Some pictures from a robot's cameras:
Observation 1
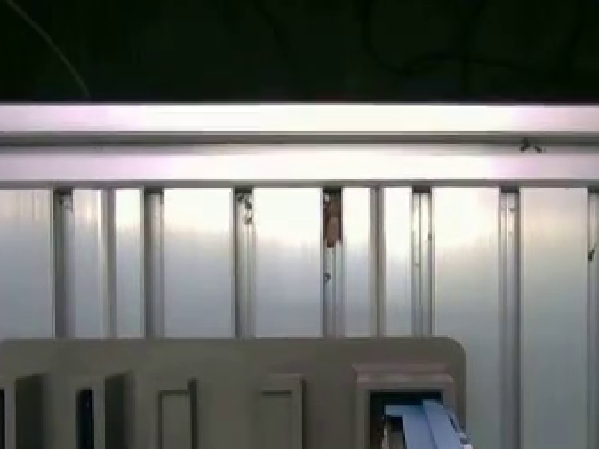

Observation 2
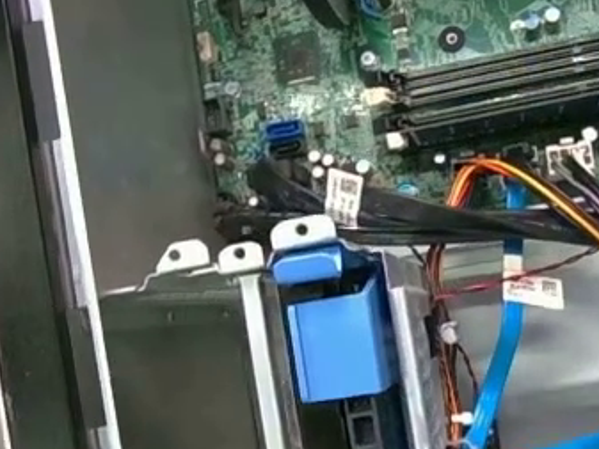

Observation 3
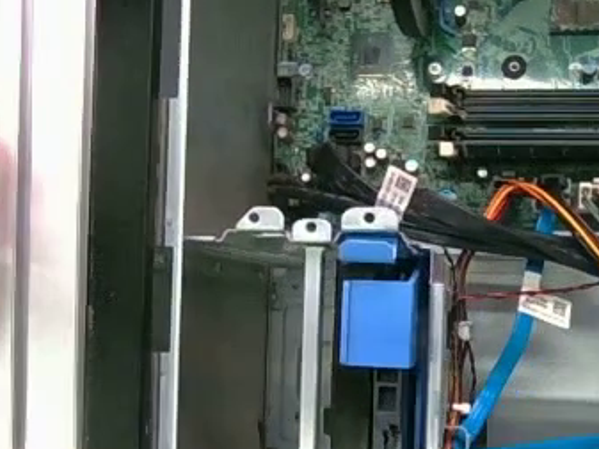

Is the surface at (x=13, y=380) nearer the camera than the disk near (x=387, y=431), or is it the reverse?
The disk near (x=387, y=431).
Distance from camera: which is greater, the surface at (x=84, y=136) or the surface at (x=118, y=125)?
The surface at (x=84, y=136).
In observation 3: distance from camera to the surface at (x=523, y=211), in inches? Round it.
13 in.
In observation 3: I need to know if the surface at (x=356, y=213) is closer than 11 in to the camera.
Yes.
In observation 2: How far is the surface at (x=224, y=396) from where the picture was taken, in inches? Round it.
12 in.
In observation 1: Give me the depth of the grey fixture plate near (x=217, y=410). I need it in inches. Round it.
12 in.
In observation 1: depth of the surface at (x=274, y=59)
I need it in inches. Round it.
47 in.
